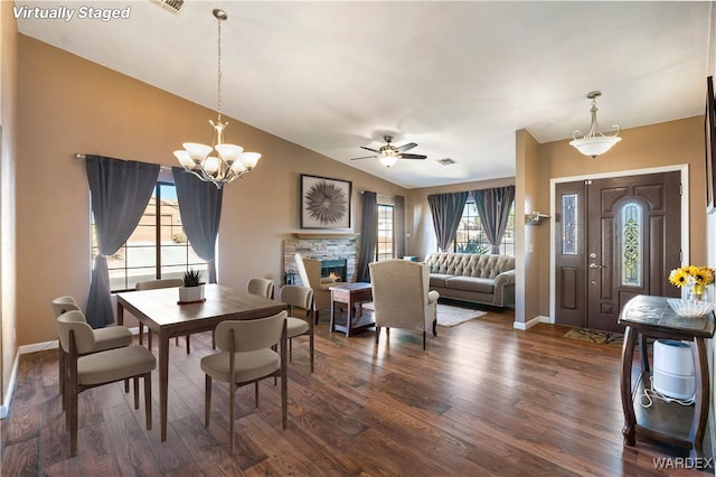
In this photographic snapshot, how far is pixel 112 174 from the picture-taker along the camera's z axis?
13.6 feet

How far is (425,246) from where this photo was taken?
27.6 ft

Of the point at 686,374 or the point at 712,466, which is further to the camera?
the point at 686,374

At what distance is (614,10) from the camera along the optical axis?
2.45 meters

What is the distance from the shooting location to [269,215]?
5684 millimetres

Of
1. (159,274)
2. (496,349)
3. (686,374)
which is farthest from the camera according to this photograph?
(159,274)

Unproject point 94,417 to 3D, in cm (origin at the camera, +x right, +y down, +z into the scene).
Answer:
(-192, 130, 245)

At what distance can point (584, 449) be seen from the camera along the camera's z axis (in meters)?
2.10

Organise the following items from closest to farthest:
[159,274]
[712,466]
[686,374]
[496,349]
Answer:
1. [712,466]
2. [686,374]
3. [496,349]
4. [159,274]

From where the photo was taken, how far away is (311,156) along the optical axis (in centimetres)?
633

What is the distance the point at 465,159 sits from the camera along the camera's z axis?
19.9 feet

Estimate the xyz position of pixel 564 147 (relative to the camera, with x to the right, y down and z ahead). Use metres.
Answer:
(3.04, -1.34, 4.94)

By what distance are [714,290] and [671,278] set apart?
0.99 ft

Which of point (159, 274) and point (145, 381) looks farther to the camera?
point (159, 274)

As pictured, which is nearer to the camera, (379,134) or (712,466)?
(712,466)

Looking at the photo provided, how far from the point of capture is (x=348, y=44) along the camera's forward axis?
10.2ft

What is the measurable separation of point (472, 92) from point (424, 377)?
302cm

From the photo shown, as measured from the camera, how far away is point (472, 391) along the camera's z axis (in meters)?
2.86

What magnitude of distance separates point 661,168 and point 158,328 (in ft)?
18.6

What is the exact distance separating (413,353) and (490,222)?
439cm

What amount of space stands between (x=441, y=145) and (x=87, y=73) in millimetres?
4790

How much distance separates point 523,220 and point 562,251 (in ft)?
2.89

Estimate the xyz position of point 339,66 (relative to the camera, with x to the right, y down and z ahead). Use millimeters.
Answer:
(-191, -1775, 3473)
